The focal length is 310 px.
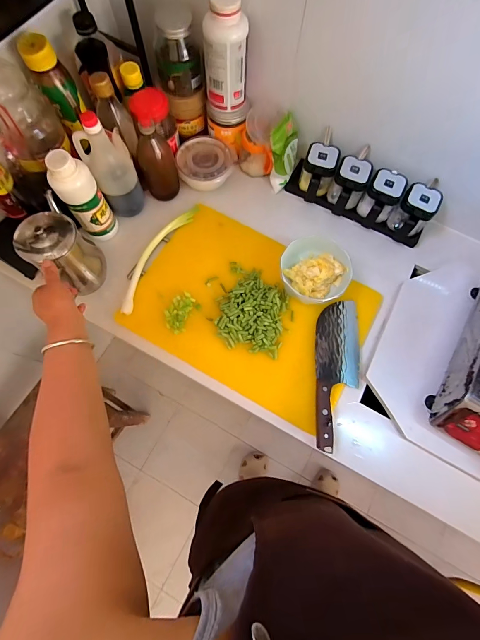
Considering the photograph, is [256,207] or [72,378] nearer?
[72,378]

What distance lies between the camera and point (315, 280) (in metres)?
0.629

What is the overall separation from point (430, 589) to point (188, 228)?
2.227 feet

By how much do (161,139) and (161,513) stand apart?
1271 millimetres

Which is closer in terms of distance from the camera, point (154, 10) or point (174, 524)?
point (154, 10)

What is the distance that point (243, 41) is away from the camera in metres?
0.563

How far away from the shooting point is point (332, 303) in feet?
2.156

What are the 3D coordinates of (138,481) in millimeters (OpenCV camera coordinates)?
(-405, 640, 1233)

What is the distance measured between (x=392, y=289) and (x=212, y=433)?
97.3 cm

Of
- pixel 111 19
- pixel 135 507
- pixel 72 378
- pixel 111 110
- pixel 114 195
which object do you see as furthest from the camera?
pixel 135 507

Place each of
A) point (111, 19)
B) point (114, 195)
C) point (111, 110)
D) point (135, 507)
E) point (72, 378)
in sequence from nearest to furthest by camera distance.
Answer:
1. point (72, 378)
2. point (111, 110)
3. point (114, 195)
4. point (111, 19)
5. point (135, 507)

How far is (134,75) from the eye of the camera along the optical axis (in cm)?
63.3

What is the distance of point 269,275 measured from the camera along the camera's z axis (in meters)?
0.672

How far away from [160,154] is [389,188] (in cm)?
48.4

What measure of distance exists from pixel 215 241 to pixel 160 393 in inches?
33.63

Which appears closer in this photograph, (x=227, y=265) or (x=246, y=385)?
(x=246, y=385)

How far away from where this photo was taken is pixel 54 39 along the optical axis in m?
0.615

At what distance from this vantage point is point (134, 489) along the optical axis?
3.992 feet

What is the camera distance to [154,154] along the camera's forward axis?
62.8 cm

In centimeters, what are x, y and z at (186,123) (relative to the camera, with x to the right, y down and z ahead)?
(-12.4, -45.4, 72.0)

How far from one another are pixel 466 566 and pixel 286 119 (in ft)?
5.395

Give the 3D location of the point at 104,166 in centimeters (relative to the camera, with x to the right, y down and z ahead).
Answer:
(-26.2, -29.5, 59.8)

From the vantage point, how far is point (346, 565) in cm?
27.4
